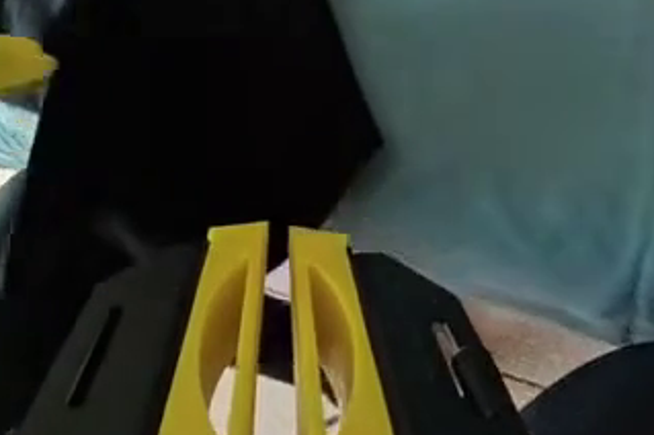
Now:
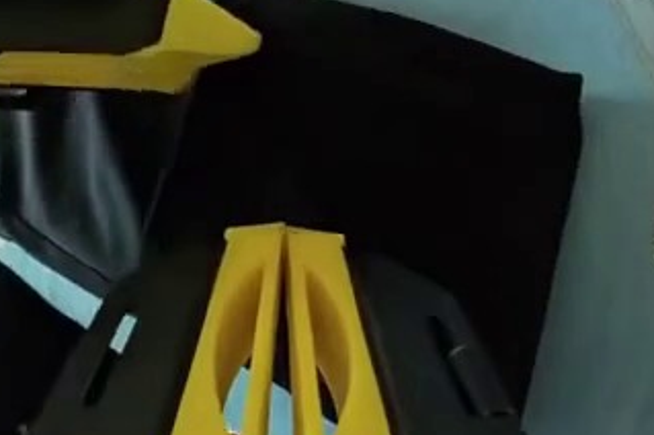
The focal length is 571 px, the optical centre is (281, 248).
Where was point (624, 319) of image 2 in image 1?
[642, 26]
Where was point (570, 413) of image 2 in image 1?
[613, 111]
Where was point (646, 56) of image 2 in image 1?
out of view
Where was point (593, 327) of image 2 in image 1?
[616, 37]
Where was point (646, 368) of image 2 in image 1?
out of view
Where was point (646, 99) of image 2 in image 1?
out of view
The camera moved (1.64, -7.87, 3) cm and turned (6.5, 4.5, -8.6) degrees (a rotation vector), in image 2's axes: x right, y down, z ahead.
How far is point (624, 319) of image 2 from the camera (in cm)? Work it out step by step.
Match in image 1: (642, 26)
Lens distortion: too large to triangulate
Estimated depth ≈ 20.9 cm
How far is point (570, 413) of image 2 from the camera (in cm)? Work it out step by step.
Match in image 1: (613, 111)
Lens distortion: too large to triangulate
Estimated depth ≈ 20.7 cm
